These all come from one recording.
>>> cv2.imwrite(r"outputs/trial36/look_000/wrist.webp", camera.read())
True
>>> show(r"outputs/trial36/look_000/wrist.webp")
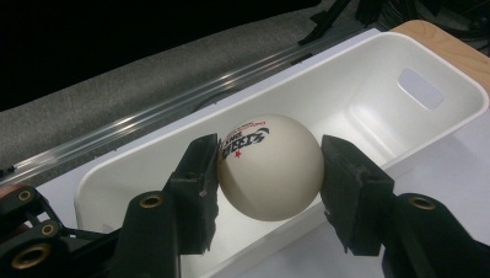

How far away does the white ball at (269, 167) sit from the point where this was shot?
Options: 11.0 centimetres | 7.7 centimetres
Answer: 7.7 centimetres
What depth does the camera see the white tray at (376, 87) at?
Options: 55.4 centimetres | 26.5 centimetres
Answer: 26.5 centimetres
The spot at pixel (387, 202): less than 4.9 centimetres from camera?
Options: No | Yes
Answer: No
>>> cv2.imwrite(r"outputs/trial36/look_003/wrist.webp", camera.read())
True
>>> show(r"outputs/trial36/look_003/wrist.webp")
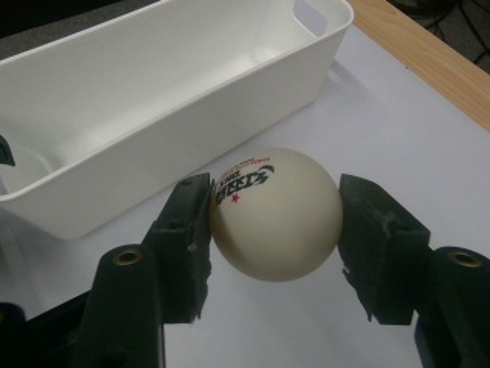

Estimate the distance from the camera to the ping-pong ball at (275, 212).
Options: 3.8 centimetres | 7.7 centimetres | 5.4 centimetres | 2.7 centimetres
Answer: 7.7 centimetres
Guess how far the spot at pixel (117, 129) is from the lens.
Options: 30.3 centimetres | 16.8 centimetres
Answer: 30.3 centimetres
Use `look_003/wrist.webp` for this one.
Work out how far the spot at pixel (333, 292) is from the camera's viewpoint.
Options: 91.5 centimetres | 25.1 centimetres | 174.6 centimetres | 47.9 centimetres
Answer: 25.1 centimetres
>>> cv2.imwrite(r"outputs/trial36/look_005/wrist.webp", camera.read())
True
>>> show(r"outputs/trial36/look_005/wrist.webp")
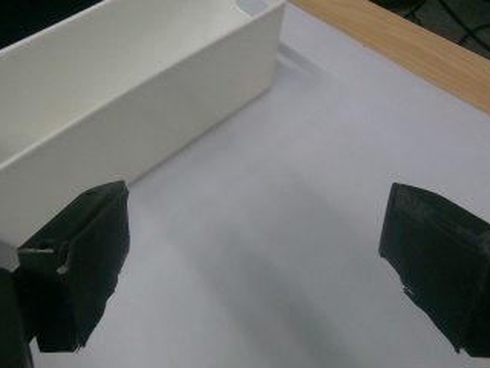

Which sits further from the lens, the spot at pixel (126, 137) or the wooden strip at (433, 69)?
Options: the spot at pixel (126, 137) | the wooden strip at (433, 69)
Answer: the wooden strip at (433, 69)
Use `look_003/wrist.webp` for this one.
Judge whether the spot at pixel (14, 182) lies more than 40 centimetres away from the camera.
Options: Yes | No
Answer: No
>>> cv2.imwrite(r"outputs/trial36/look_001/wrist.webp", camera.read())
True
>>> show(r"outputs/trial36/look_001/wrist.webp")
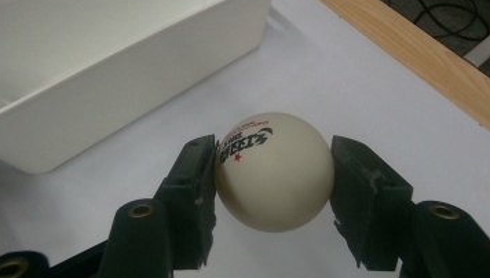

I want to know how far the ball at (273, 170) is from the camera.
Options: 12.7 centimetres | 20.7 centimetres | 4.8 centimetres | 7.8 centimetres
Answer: 7.8 centimetres
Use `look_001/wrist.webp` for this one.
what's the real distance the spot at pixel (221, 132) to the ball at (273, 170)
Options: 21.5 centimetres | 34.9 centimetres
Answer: 21.5 centimetres
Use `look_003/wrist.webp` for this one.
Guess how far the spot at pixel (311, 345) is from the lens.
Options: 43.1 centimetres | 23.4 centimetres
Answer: 23.4 centimetres
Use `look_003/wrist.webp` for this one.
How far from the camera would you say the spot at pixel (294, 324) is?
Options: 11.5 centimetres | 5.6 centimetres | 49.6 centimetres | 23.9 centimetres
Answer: 23.9 centimetres
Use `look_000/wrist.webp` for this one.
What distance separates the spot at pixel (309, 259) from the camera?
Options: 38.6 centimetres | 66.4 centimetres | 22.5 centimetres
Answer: 22.5 centimetres
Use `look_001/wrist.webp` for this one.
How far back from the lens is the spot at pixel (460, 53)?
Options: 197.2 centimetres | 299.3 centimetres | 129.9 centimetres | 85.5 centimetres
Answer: 129.9 centimetres
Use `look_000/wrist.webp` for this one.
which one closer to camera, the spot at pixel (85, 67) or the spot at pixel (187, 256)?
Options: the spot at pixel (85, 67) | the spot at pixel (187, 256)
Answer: the spot at pixel (187, 256)
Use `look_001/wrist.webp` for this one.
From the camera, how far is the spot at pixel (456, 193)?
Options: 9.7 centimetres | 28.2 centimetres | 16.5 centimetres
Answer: 28.2 centimetres
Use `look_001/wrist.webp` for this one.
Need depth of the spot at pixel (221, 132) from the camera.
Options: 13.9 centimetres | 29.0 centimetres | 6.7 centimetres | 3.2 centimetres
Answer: 29.0 centimetres
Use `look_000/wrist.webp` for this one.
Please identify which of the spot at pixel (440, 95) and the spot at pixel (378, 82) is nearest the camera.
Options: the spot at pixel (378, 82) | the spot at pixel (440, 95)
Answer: the spot at pixel (378, 82)
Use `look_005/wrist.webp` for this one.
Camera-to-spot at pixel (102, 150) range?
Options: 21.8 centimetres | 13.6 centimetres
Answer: 21.8 centimetres
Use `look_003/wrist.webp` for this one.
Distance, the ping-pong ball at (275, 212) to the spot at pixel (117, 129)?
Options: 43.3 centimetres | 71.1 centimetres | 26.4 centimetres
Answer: 26.4 centimetres
